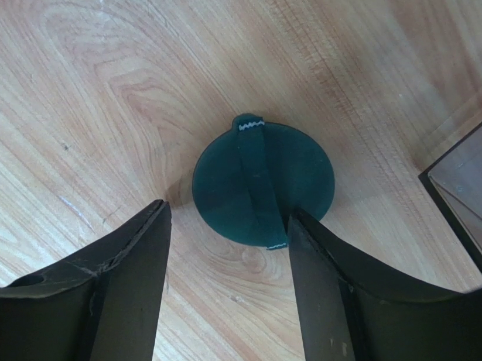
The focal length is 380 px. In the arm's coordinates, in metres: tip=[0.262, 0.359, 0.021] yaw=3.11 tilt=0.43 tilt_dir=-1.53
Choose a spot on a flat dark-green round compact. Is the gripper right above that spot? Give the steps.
Flat dark-green round compact: pixel (263, 181)
Spot straight below the gripper: (229, 214)
Offset right in the image ≈ 0.012 m
Offset up in the image ≈ 0.018 m
Image right, in the arm's axes = (cos(yaw), sin(yaw)) = (cos(3.11), sin(3.11)) = (-1.000, 0.032)
Image up, in the arm's axes = (-sin(yaw), cos(yaw)) = (-0.032, -1.000)
Move = offset right · image right + offset up · image up = 0.012 · (-1.000, 0.032) + 0.018 · (-0.032, -1.000) = (-0.013, -0.018) m
Target = tip + move = (0.262, 0.359) + (-0.013, -0.018) = (0.249, 0.341) m
Distance to move = √((-0.013)² + (-0.018)²) = 0.022 m
Lined up (within 0.02 m)? 0.022 ≥ 0.02, so no
